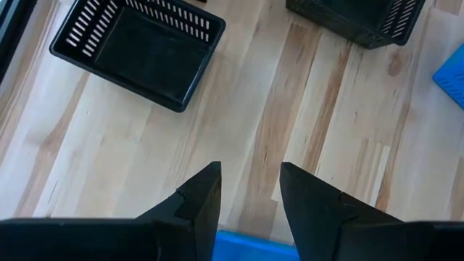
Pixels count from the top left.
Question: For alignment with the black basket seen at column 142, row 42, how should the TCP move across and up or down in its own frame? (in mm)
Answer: It's 130 millimeters left and 62 millimeters up in the gripper's frame.

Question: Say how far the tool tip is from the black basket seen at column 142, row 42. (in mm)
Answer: 270 millimeters in a straight line.

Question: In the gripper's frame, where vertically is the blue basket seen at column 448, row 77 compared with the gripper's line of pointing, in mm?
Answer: You need 20 millimeters up.

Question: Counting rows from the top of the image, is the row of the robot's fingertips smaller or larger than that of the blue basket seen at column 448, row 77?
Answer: The row number is larger for the robot's fingertips.

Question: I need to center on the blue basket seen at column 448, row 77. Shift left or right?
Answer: Hmm, right.

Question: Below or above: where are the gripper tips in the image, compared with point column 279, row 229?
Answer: The gripper tips appear above point column 279, row 229 in the image.

